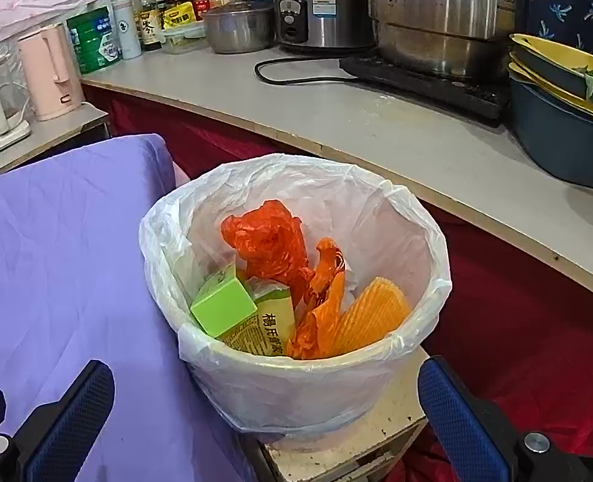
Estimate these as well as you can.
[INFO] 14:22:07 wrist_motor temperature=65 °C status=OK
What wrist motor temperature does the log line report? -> The log line reports a wrist motor temperature of 65 °C.
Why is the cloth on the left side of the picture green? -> The cloth on the left isn't green; it is purple.
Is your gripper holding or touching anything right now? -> No, my gripper is open and isn't holding anything.
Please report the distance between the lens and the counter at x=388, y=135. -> 448 mm
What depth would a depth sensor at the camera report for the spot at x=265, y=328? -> 348 mm
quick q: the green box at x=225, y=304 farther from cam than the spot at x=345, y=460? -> nope
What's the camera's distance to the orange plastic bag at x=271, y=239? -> 301 mm
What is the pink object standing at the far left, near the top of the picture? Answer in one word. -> Kettle
